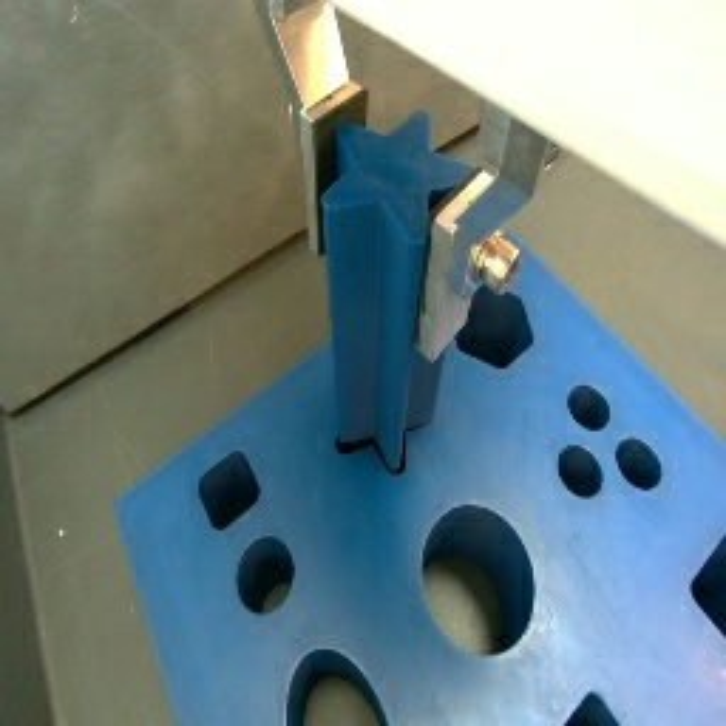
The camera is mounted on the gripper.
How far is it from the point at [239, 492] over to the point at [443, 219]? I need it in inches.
5.7 inches
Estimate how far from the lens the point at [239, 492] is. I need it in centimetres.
20.8 centimetres
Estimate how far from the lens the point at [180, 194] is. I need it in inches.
11.0 inches
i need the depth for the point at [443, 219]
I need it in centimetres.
10.7 centimetres
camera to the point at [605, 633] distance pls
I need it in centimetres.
16.0 centimetres
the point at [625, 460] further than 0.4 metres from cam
no
